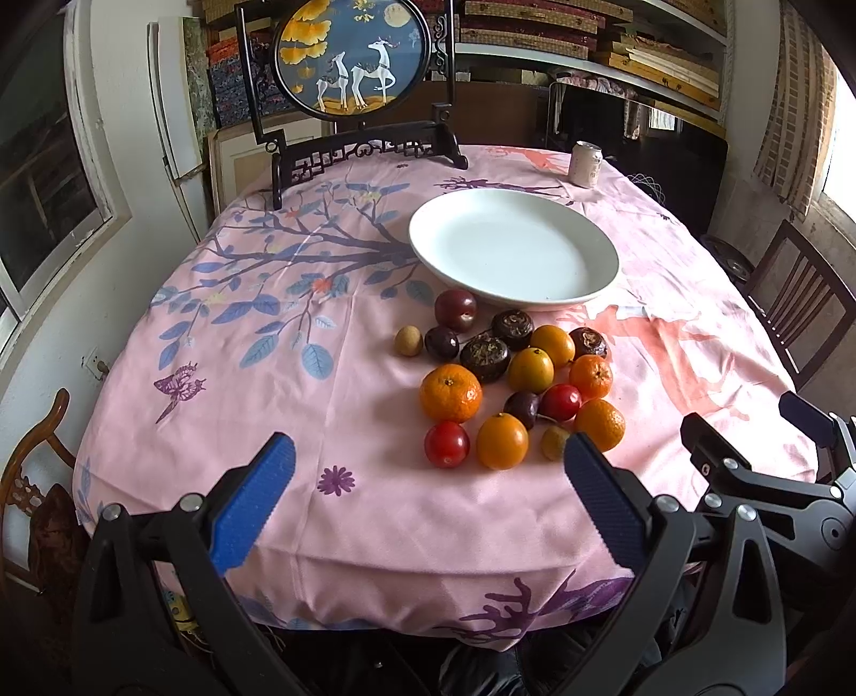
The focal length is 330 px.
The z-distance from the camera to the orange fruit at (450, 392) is 0.22 m.
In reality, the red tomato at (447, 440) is 0.03 m wide.
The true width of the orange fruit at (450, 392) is 0.04 m.
